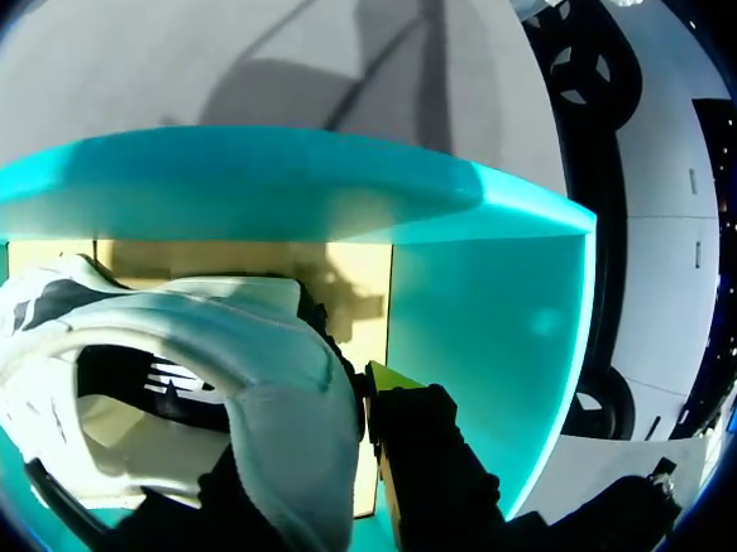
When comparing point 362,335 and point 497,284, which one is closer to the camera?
point 497,284

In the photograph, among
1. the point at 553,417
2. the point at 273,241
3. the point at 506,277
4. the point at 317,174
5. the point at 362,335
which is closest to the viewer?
the point at 317,174

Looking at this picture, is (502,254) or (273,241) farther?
(273,241)

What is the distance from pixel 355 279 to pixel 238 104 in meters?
0.149

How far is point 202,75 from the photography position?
0.125 metres

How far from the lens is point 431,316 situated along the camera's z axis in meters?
0.139

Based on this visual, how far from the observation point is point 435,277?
13.6 centimetres

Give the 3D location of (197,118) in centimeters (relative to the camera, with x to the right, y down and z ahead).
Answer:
(-11.5, -10.6, 13.0)

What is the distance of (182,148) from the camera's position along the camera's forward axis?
0.089 feet

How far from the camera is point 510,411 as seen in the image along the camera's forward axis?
83mm

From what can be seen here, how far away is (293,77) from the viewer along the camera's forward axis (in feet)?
0.493

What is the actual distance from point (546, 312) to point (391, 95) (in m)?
0.193

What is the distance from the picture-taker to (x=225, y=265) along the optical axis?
0.146 m

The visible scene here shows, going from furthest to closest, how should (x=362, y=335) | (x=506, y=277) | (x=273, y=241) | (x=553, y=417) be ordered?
(x=362, y=335) > (x=273, y=241) > (x=506, y=277) > (x=553, y=417)

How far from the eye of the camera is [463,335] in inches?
4.49

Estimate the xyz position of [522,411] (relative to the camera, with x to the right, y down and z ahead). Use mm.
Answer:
(57, 50, 77)

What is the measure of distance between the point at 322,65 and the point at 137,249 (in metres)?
0.188

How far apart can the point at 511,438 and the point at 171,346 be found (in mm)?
125

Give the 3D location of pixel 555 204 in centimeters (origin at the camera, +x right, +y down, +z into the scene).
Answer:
(4.3, -1.6, 4.8)

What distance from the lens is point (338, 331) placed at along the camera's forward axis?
17.6 centimetres

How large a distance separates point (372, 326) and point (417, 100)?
186mm

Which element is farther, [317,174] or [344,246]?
[344,246]

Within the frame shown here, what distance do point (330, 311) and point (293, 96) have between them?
15.3cm
